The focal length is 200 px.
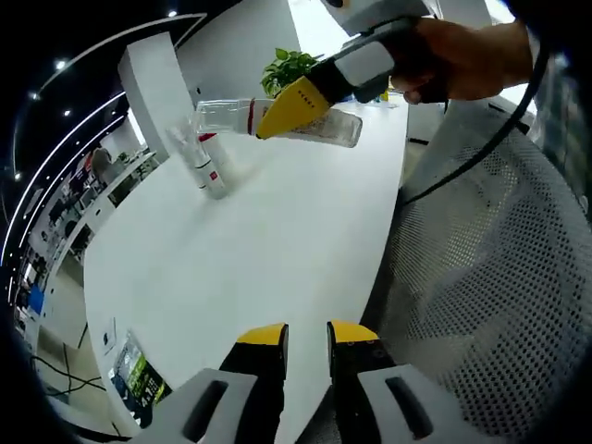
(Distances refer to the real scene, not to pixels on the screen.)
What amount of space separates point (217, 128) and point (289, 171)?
0.268m

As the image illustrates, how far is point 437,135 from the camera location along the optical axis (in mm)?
183

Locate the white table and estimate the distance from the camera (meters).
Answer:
(240, 268), 0.239 meters

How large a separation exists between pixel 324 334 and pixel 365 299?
54mm

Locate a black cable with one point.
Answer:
(500, 135)

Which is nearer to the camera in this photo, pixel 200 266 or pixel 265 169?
pixel 200 266

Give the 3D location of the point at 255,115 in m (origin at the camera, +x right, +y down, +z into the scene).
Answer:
(-0.033, -0.080, 0.112)

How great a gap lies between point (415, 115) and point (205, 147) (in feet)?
7.504

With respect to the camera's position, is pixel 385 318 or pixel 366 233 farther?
pixel 366 233

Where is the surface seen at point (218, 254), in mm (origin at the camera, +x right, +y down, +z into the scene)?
(-125, 31, 264)

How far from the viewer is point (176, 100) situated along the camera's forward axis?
1.751m

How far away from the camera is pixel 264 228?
281 mm

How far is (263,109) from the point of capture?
11.0cm

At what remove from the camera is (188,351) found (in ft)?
0.555

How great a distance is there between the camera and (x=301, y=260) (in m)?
0.230

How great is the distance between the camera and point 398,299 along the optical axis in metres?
0.173

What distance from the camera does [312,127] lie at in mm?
122

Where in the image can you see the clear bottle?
[226,117]

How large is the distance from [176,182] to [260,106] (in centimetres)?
58.0

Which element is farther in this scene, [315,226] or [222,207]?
[222,207]
